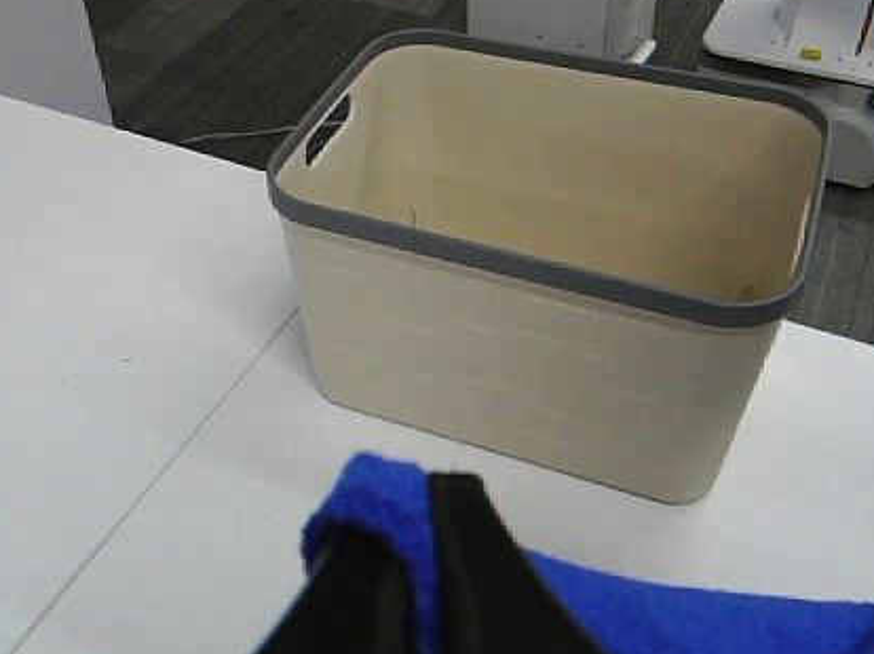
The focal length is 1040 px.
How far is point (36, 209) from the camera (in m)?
1.008
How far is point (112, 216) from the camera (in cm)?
100.1
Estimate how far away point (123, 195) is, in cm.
102.6
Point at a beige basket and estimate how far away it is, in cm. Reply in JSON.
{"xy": [623, 306], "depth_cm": 62.4}
